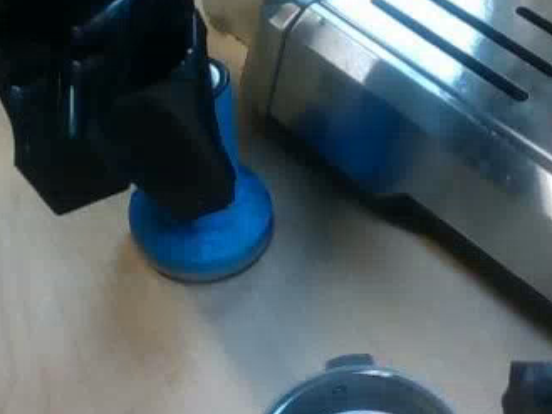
Operator: Of the surface at 418,302 and the surface at 20,93, which sits deeper in the scene?
Robot: The surface at 418,302.
Operator: Is the surface at 270,235 or the surface at 39,93 the nearer one?
Robot: The surface at 39,93.
Operator: How far into the scene is the surface at 509,108, counting from the camera? No need to be exact.
Robot: 33 centimetres.
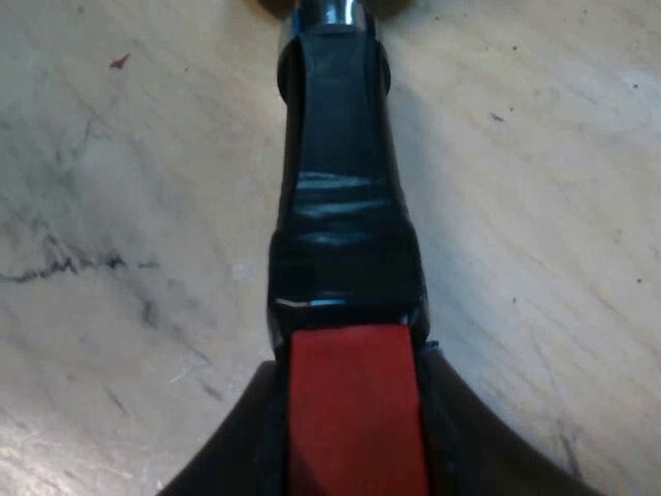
Operator: Of the handle located at 341,207 and the surface at 230,56, which sits deeper in the scene?
Robot: The surface at 230,56.
Operator: Is the surface at 521,405 or the surface at 269,404 the nearer one?
Robot: The surface at 269,404.
Operator: How far into the scene is the surface at 225,147, counting from the camera? No need to be exact.
Robot: 17 centimetres.
